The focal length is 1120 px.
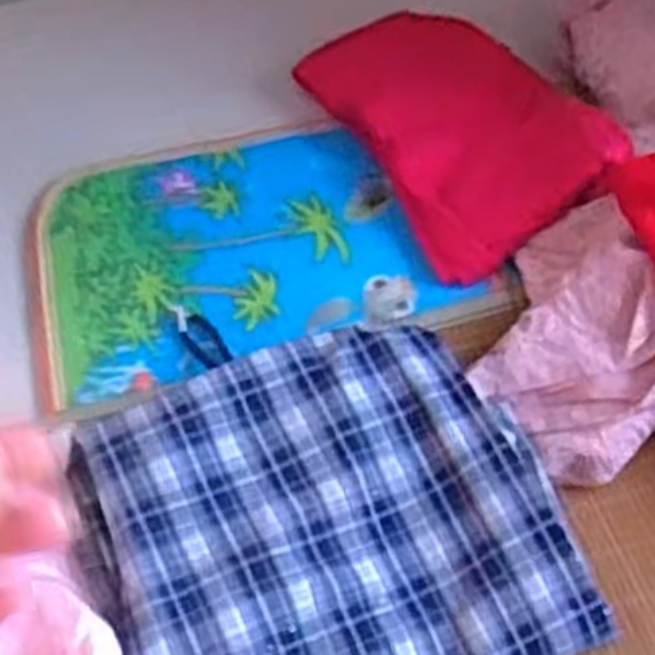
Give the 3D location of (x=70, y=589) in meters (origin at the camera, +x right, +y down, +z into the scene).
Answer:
(-0.143, 0.145, 0.613)

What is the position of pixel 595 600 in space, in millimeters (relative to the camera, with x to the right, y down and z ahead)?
(151, 153, 614)

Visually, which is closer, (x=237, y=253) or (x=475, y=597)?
(x=475, y=597)

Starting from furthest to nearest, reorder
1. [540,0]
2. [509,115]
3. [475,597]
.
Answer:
[540,0], [509,115], [475,597]

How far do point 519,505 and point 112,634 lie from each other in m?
0.240

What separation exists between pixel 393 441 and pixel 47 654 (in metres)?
0.233

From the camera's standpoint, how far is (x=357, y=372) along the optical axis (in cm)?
69.2

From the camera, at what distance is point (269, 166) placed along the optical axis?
85.2cm

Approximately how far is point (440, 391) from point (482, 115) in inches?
9.16

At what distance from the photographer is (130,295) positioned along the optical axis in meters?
0.796

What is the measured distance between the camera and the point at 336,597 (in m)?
0.612

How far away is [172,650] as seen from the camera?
1.902 feet

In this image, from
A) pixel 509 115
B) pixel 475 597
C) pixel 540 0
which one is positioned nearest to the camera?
pixel 475 597

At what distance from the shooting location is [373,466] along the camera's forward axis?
0.660 meters

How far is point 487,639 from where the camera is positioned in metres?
0.606

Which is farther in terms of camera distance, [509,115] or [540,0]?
[540,0]

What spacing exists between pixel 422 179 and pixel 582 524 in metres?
0.268

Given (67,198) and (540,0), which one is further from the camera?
(540,0)

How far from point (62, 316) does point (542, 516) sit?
14.29 inches

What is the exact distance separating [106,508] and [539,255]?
341mm

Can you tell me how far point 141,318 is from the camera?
0.784m

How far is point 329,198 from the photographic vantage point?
83.2cm

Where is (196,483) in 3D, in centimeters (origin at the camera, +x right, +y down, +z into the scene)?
(-7.5, 9.0, 64.4)
